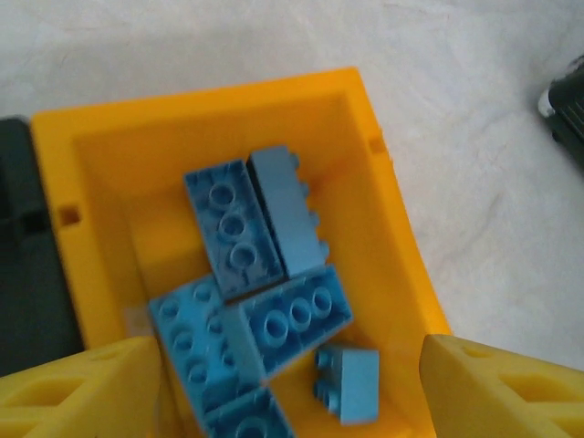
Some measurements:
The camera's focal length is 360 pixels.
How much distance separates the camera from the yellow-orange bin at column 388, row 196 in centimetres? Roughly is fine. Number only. 14
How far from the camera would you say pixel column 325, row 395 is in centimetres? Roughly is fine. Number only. 18
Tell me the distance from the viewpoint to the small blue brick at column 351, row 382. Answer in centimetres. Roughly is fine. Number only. 17
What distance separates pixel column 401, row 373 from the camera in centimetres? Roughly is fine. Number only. 17
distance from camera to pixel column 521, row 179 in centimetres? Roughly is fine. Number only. 26
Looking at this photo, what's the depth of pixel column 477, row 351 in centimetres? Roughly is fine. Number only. 8
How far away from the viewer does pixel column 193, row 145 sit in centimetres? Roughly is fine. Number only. 15
